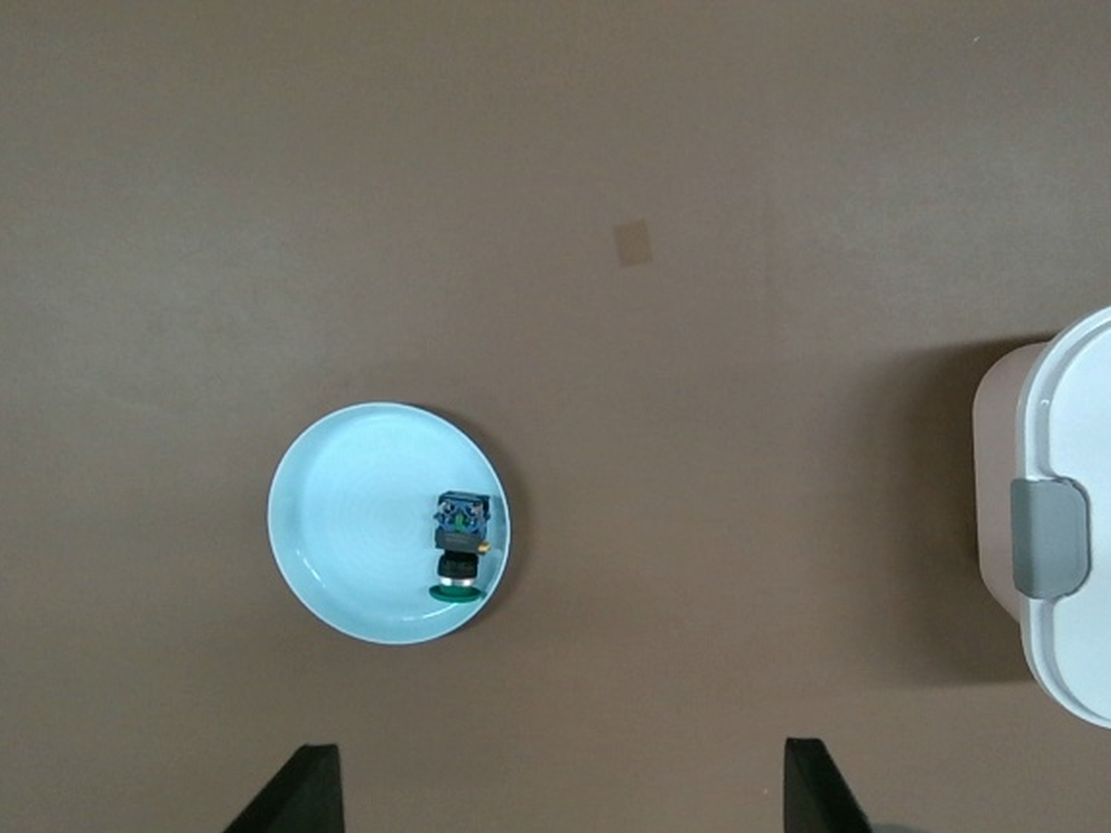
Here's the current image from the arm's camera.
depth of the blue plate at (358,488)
Estimated at 56.9 centimeters.
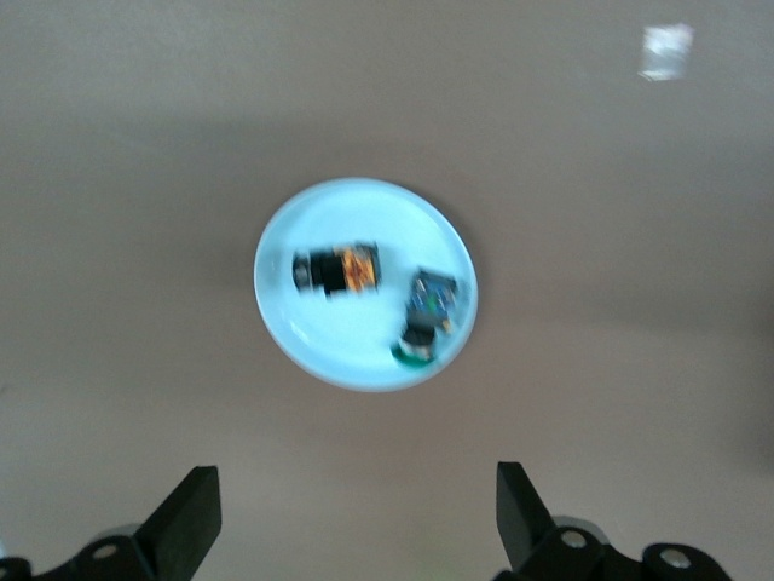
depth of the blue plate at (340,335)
Estimated at 42.1 centimeters.
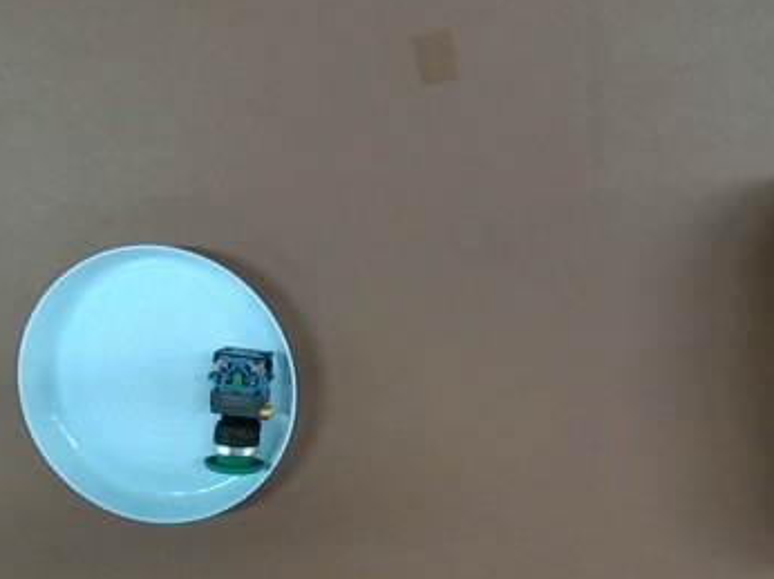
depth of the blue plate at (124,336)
Estimated at 57.0 centimeters.
